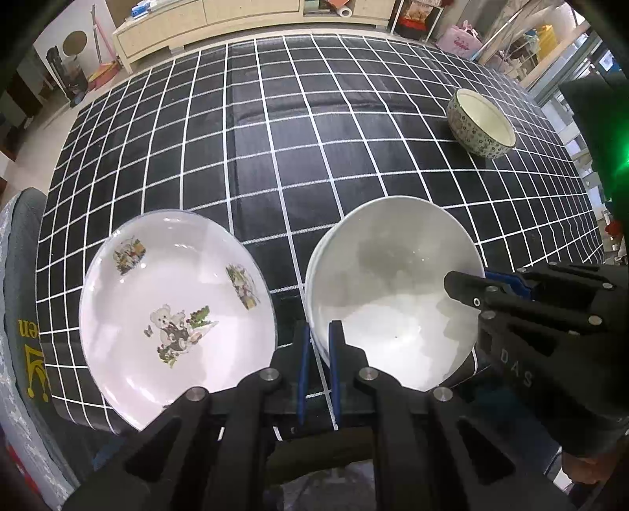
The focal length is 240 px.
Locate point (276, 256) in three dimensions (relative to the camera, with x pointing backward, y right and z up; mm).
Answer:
(-213, -36, 7)

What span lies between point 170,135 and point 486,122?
438mm

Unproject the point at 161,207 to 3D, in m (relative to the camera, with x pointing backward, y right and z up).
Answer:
(-0.213, -0.166, 0.060)

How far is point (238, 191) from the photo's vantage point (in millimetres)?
223

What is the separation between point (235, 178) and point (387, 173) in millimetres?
161

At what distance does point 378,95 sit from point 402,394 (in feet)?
1.156

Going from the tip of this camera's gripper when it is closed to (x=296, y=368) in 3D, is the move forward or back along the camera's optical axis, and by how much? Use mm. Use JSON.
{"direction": "back", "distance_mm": 46}

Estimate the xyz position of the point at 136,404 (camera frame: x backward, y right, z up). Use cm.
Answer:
(-14.4, -16.4, -12.8)

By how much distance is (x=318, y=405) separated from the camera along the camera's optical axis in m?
0.185

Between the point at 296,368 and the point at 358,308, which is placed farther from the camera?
the point at 358,308

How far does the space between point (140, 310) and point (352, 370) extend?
0.205m

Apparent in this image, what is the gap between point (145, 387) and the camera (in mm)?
160

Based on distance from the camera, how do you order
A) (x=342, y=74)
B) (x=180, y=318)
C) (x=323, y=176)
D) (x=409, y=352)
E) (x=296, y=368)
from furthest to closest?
(x=342, y=74) > (x=323, y=176) > (x=180, y=318) > (x=409, y=352) > (x=296, y=368)

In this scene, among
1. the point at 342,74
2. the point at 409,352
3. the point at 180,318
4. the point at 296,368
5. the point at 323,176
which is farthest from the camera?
the point at 342,74

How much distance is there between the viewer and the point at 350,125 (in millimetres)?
253

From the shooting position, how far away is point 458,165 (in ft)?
0.844

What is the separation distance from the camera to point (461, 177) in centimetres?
25.3

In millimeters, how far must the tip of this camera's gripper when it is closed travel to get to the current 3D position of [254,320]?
65

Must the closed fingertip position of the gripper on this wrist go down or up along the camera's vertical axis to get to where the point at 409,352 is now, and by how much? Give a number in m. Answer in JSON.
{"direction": "down", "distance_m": 0.029}

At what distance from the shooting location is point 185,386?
17.0 cm

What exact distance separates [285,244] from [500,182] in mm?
317

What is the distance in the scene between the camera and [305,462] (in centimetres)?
17.0

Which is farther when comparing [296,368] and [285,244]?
[285,244]

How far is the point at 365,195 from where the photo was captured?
23.4cm

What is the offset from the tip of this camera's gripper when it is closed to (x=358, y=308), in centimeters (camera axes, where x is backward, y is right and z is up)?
(-3.6, 3.0, 0.3)

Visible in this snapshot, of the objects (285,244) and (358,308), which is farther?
(285,244)

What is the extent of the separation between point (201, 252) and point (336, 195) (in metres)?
0.137
